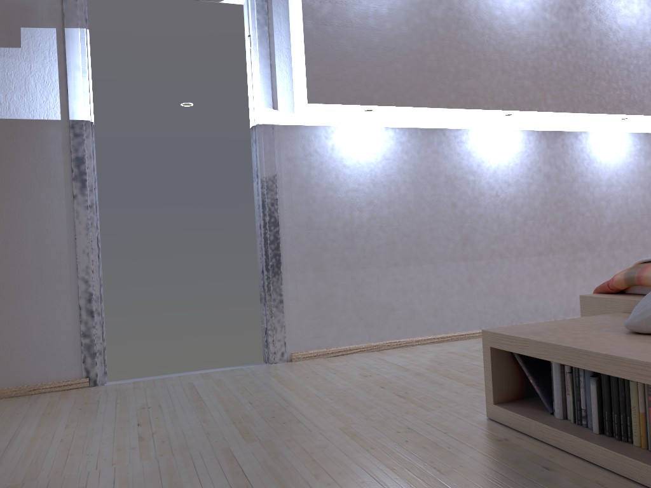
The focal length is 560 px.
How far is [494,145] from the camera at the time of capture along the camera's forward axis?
11.8 ft

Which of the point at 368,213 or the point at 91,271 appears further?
the point at 368,213

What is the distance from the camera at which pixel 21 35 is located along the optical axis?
269 centimetres

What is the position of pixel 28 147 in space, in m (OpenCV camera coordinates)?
(-1.42, -0.46, 2.69)

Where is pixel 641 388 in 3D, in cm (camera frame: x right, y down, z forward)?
(81, 37, 144)

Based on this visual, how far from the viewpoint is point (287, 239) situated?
123 inches

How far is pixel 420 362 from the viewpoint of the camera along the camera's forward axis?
9.50 ft

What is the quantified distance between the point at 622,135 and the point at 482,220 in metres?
1.33

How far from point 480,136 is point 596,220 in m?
1.07

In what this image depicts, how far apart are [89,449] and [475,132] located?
279 centimetres

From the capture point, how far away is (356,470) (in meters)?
1.55

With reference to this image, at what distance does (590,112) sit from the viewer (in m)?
3.59

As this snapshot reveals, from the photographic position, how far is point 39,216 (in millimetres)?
2698

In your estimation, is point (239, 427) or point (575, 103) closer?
point (239, 427)

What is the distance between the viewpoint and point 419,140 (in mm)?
3414

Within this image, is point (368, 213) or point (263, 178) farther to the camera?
point (368, 213)

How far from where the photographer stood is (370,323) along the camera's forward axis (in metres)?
3.27

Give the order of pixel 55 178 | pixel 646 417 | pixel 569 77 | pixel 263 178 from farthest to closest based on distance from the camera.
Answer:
pixel 569 77 → pixel 263 178 → pixel 55 178 → pixel 646 417

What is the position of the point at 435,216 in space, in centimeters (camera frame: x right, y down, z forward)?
(67, -16, 344)

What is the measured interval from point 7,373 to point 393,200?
7.20 ft

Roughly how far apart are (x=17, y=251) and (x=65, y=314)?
367 millimetres

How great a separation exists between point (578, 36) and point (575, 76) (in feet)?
0.85

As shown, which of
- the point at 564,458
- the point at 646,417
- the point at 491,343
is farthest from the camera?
the point at 491,343
